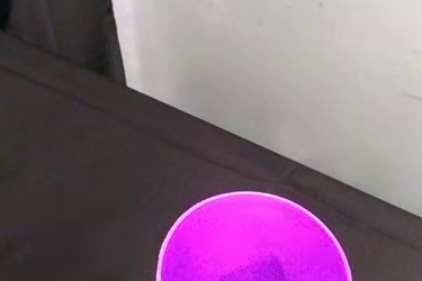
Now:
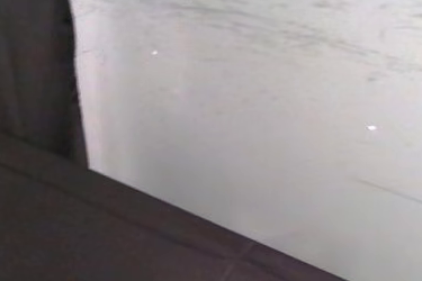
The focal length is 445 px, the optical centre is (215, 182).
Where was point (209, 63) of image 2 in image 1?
out of view
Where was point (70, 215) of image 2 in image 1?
[106, 135]
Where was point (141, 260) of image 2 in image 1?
[178, 181]
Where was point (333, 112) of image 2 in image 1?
[388, 20]
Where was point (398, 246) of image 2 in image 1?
out of view
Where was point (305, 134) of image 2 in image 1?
[355, 45]
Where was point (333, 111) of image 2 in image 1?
[388, 19]
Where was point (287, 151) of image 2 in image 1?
[334, 64]
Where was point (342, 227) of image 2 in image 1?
[390, 147]
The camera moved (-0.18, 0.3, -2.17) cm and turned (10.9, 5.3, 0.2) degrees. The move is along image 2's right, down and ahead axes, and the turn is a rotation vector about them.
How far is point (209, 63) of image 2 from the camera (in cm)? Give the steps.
In image 1: out of view, so can't triangulate
Depth by eye ≈ 73.2 cm
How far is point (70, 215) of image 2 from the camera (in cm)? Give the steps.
In image 1: (106, 135)
Lens distortion: small
With the camera's turn undone = (106, 135) rotated by (-10.9, -5.3, -0.2) degrees = (61, 220)
Disparity in x = 61 - 70 = -9 px, too small to triangulate
Depth by eye ≈ 50.5 cm
